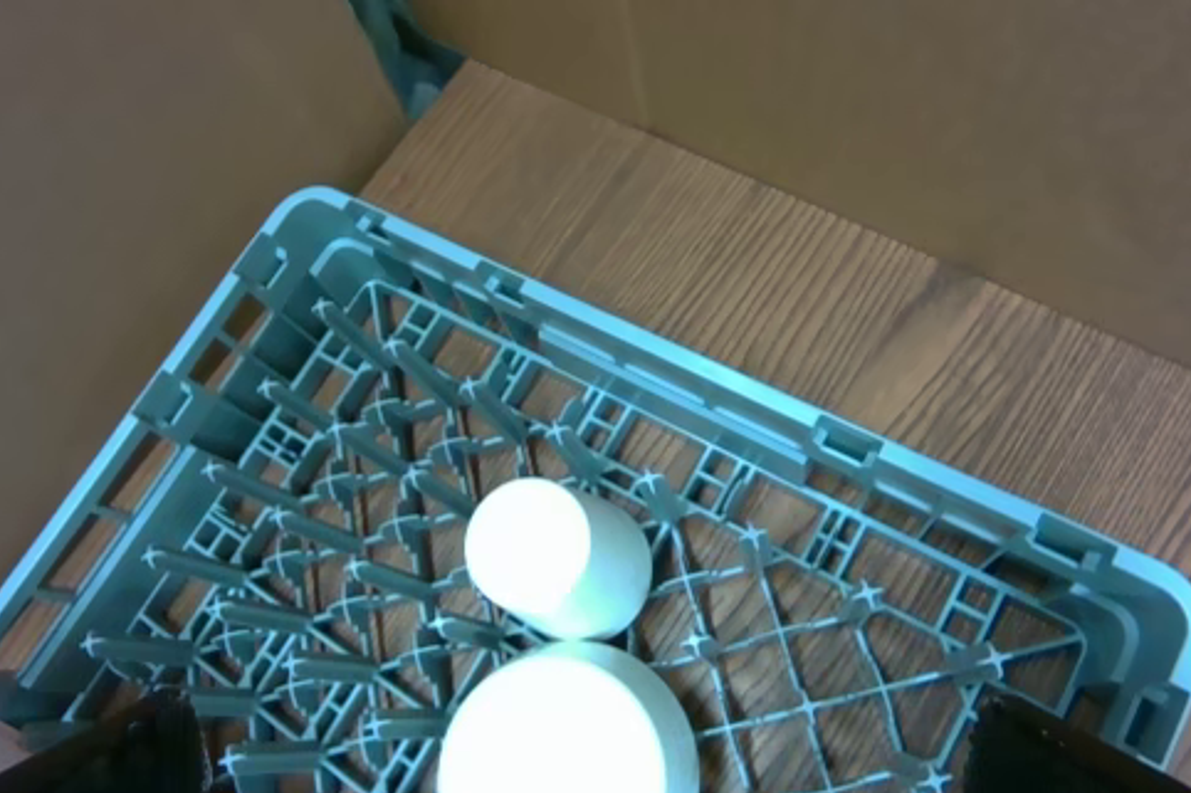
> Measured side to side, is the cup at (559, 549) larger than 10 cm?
no
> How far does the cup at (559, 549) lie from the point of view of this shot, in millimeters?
Roughly 342 mm.
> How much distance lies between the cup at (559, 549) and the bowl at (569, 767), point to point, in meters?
Estimated: 0.09 m.
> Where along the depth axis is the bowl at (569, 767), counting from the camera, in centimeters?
It's about 34 cm away.
